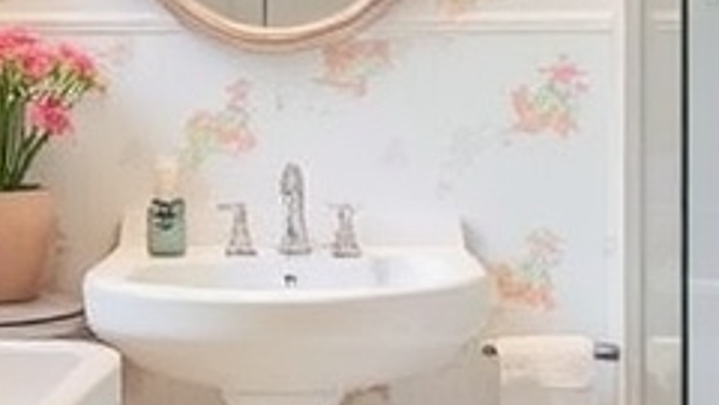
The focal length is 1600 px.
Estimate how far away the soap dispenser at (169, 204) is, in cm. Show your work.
Edge pixels: (166, 161), (166, 260)
True size ≈ 16.6 cm
Apparent size = 260 - 161 = 99 px
Distance from the camera = focal length * true size / apparent size = 1600 * 16.6 / 99 = 268.3 cm
